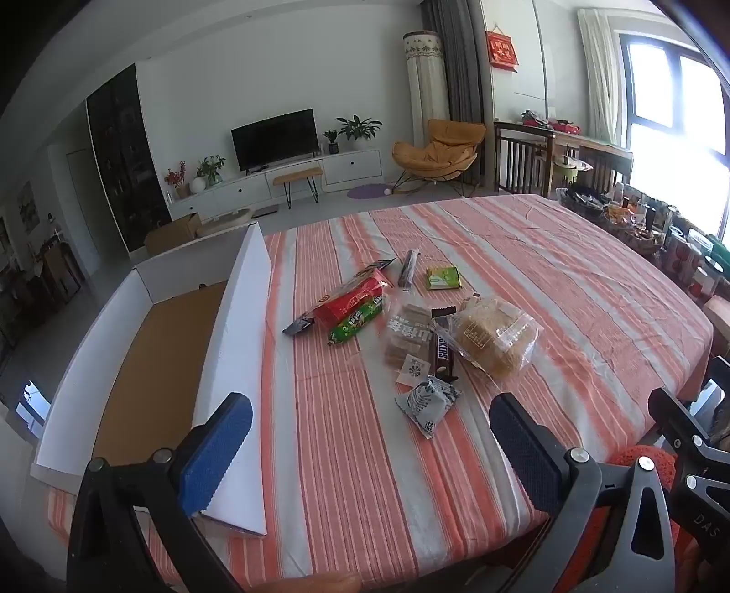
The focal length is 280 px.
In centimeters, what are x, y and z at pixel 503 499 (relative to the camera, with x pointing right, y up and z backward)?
(11.7, -16.1, -18.3)

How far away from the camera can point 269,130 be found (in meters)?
2.313

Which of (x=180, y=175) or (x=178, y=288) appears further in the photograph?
(x=180, y=175)

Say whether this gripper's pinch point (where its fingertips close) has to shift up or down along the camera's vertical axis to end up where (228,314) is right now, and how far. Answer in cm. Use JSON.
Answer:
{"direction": "up", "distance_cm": 3.3}

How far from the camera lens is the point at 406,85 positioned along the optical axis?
228.8cm

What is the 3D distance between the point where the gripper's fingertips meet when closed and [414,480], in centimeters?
14.5

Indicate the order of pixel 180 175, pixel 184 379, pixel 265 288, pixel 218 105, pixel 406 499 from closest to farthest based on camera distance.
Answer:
pixel 406 499 < pixel 184 379 < pixel 265 288 < pixel 218 105 < pixel 180 175

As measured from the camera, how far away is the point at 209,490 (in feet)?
0.213

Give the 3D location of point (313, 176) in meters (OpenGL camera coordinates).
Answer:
(-0.558, 1.380, -2.559)

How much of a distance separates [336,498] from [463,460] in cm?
11.9

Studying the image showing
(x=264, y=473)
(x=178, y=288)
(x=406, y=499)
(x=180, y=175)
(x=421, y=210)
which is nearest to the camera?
(x=406, y=499)

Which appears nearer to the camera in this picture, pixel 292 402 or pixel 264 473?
pixel 264 473

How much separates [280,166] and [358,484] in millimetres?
2949

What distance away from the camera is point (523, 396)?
260 millimetres

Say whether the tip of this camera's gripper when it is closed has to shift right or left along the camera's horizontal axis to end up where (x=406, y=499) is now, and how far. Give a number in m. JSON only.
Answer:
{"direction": "right", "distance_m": 0.033}

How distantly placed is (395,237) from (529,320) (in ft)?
1.193

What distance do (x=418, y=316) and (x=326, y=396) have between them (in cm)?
14.9

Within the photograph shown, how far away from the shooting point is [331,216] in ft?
7.203

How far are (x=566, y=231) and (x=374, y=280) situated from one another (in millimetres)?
520

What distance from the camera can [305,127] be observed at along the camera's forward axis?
238.4cm

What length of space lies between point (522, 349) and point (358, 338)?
0.200 m

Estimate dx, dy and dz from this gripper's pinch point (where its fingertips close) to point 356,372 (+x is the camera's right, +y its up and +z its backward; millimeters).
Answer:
(-14, -34, -187)

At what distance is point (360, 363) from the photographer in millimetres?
328

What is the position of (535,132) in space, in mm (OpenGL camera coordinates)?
(1289, 1391, -1548)

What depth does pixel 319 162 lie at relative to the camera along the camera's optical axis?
99.25 inches

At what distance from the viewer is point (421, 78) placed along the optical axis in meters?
2.057

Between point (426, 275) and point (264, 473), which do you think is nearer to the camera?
point (264, 473)
